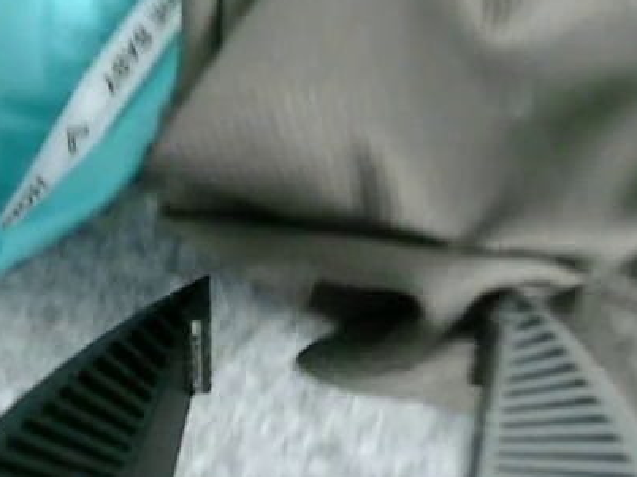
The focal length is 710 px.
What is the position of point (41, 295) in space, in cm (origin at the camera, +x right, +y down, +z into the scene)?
(-5.3, 1.1, 13.4)

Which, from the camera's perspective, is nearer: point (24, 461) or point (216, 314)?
point (24, 461)

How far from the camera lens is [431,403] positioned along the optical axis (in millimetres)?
137

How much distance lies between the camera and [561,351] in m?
0.106

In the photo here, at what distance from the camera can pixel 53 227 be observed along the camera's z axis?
117mm

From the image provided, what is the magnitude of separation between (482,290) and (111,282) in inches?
2.67

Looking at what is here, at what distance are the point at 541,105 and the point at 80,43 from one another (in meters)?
0.084

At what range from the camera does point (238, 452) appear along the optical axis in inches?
5.42

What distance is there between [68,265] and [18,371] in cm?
2.3

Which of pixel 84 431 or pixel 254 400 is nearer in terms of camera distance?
pixel 84 431

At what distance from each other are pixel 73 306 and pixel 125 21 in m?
0.055

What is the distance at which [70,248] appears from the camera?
13.4 centimetres

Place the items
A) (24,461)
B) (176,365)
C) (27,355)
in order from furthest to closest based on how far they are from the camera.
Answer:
(27,355)
(176,365)
(24,461)

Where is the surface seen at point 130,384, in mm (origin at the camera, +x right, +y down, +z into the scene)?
(-27, 21, 102)

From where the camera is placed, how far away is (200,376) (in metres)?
0.121

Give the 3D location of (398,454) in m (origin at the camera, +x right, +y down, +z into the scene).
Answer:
(0.015, 0.040, 0.139)

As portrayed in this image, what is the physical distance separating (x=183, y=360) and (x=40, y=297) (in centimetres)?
3.8

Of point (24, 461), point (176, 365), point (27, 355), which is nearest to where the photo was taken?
point (24, 461)

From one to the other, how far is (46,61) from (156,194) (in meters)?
0.032

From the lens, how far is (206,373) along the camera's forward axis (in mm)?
124

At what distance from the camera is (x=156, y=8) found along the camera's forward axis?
13.1 centimetres

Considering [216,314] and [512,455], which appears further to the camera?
[216,314]

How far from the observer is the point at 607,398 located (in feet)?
0.315
